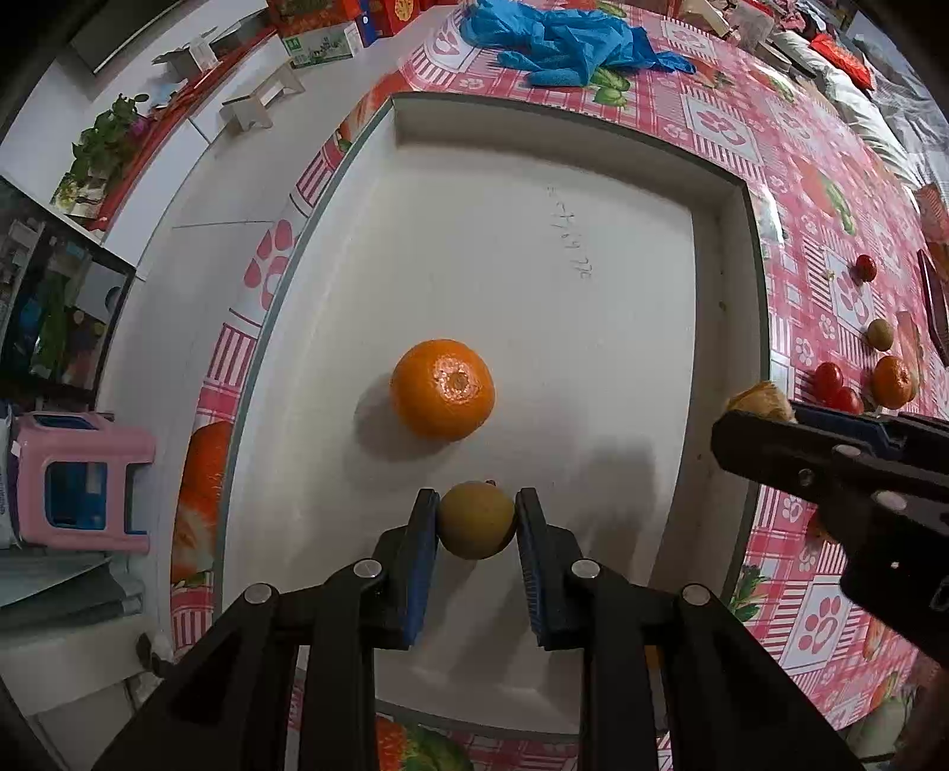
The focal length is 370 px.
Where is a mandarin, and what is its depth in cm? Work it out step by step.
Position in the image: (442, 389)
Edges: (405, 353), (478, 427)
Span in pixels = √((478 − 405)² + (427 − 353)²) = 104 px
Physical span ≈ 3.7 cm
Distance = focal length × physical span / span in pixels = 370 × 3.7 / 104 = 13.2 cm
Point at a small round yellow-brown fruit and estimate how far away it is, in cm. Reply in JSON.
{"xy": [475, 519], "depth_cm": 10.5}
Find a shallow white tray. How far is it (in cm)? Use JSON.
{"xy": [729, 196], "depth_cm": 15.2}
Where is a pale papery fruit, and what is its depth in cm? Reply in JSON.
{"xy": [757, 395], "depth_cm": 9.2}
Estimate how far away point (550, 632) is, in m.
0.07
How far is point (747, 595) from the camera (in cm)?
13.8
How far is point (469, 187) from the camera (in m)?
0.17
